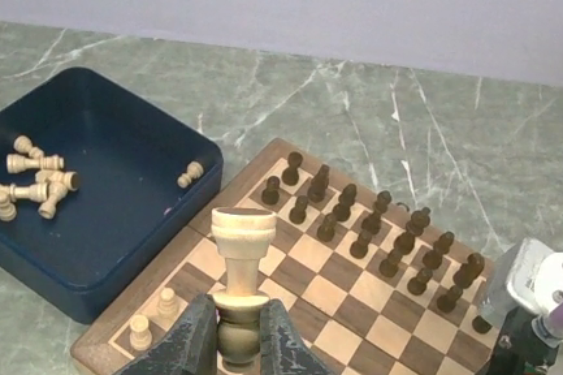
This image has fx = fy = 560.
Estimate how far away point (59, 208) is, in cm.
50.3
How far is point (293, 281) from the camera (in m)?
0.468
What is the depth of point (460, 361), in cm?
44.9
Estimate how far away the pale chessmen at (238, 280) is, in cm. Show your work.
Real size ≈ 4.2 cm
Edges: (231, 370), (244, 209)
Apparent size = sqrt((244 - 231)^2 + (370 - 209)^2) = 162 px
Distance = focal length * real size / apparent size = 560 * 4.2 / 162 = 14.5 cm
